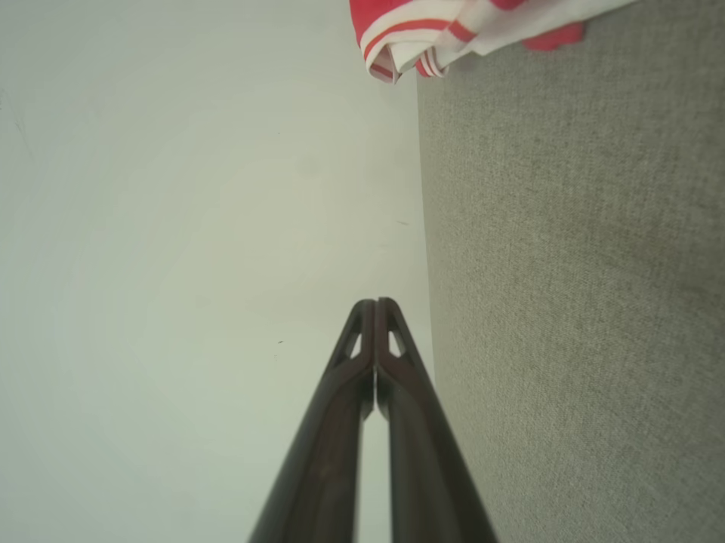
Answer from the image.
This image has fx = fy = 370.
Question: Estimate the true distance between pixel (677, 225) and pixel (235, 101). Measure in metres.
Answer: 0.510 m

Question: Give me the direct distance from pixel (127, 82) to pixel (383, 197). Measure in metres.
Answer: 0.345 m

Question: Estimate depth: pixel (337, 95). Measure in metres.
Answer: 0.502 m

